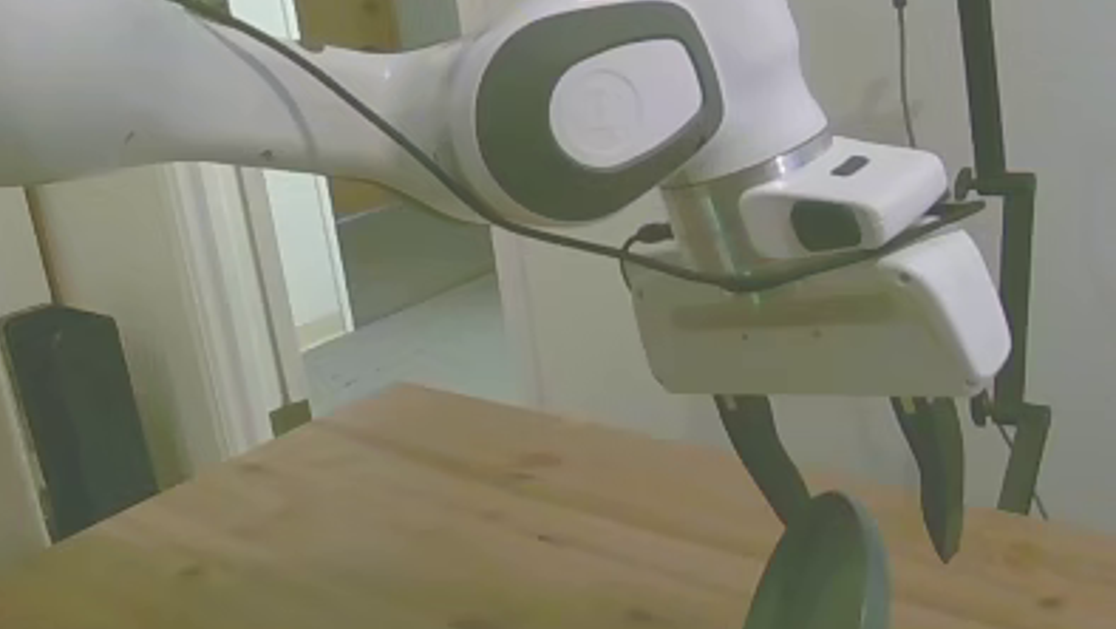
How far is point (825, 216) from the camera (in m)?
0.478
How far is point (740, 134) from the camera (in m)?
0.493
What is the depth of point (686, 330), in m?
0.588
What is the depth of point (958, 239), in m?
0.483
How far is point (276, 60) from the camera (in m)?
0.509
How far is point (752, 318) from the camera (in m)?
0.554
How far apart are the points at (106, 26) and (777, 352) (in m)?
0.336
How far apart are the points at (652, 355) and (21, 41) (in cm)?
36.2
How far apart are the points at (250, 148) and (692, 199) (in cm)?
20.3
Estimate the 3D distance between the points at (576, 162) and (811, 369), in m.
0.177
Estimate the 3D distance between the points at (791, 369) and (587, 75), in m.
0.196
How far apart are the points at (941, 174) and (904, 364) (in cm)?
8.6
